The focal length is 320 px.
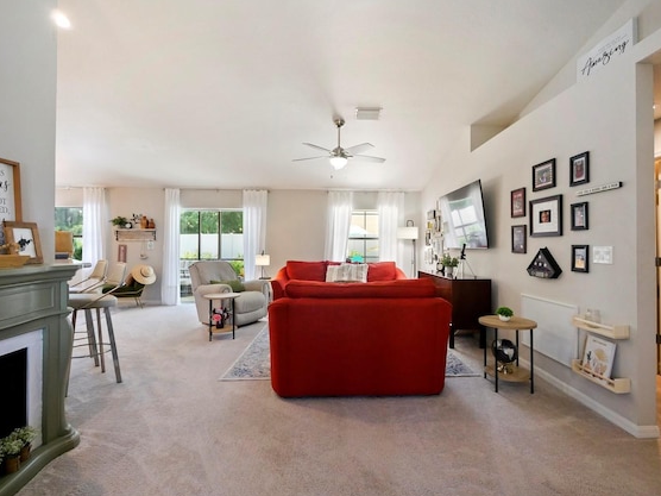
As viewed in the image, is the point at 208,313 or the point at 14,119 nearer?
the point at 14,119

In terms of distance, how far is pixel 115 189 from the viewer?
272 inches

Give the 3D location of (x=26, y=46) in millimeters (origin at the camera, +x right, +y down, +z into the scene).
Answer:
(-1774, -1181, 1958)

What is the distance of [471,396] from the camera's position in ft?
8.10

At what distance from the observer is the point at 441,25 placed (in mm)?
2698

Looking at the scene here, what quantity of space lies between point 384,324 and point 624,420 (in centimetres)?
167

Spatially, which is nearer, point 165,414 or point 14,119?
point 14,119

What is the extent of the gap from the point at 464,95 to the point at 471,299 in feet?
7.97

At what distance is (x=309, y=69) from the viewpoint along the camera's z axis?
335 centimetres

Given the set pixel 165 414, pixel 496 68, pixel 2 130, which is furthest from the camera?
pixel 496 68

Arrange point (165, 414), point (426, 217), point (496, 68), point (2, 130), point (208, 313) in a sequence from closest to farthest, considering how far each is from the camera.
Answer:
1. point (2, 130)
2. point (165, 414)
3. point (496, 68)
4. point (208, 313)
5. point (426, 217)

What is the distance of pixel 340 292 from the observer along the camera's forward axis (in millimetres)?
2522

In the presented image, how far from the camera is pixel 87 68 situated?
3.45 meters

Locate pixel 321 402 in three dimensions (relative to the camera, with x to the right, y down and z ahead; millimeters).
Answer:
(-59, 1189, 2457)

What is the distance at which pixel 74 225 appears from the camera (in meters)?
7.04

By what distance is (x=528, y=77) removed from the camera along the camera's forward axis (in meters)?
3.32

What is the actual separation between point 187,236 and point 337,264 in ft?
11.2

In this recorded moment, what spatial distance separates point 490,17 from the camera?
8.51 feet

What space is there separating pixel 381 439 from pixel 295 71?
11.4 feet

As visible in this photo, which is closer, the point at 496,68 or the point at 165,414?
the point at 165,414

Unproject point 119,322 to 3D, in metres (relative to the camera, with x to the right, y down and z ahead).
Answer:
(-3.24, 1.15, 5.11)

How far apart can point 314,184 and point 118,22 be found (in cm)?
411

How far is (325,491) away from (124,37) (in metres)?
3.93
